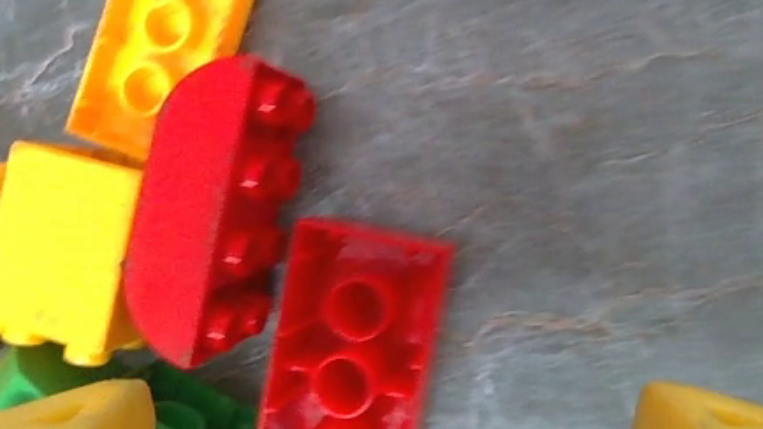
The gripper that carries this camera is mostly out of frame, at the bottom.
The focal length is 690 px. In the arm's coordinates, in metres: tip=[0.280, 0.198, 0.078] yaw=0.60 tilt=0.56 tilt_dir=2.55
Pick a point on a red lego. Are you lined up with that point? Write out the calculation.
Red lego: at (364, 289)
Where the gripper would land: (460, 326)
Offset right in the picture ≈ -0.018 m
Offset up in the picture ≈ 0.011 m
Picture right, in the arm's axes = (cos(yaw), sin(yaw)) = (cos(0.60), sin(0.60)) = (0.825, 0.565)
Picture up, in the arm's axes = (-sin(yaw), cos(yaw)) = (-0.565, 0.825)
Move = offset right * picture right + offset up * picture up = -0.018 * (0.825, 0.565) + 0.011 * (-0.565, 0.825) = (-0.021, -0.001) m
Goal = tip + move = (0.280, 0.198) + (-0.021, -0.001) = (0.259, 0.197) m
Length of the move = sqrt((-0.021)^2 + (-0.001)^2) = 0.021 m
Lined up (within 0.02 m)? 0.021 >= 0.02, so no
